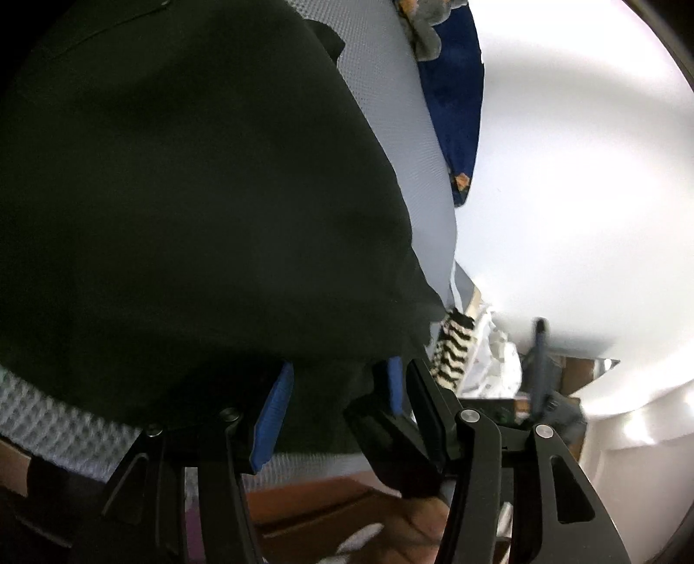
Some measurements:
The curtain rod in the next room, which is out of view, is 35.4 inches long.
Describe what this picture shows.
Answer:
A wide-angle view shows two black gripper fingers with blue pads in front of a large dark cloth on a grey textured surface, beside a white wall with some clutter in the background.
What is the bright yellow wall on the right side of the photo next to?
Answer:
The wall on the right is white, not yellow, and it is next to a grey textured surface.
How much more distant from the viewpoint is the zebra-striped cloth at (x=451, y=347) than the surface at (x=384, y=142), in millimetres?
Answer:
Approx. 508 millimeters.
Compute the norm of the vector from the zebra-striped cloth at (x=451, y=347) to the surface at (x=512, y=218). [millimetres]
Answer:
Approx. 424 millimeters.
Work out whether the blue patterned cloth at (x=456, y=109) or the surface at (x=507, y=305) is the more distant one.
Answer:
The surface at (x=507, y=305).
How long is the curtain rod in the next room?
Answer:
35.4 inches
